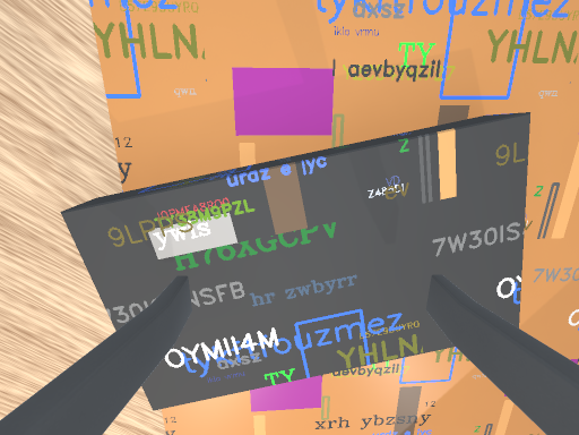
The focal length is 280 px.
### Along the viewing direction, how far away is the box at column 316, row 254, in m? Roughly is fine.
roughly 0.14 m

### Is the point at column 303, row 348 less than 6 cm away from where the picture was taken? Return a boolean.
false

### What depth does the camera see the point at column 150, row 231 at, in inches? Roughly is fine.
roughly 5 in

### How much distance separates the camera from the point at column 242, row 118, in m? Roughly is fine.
roughly 0.15 m

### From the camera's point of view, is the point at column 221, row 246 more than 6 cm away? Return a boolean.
true

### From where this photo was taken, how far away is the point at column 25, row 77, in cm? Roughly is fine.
roughly 14 cm

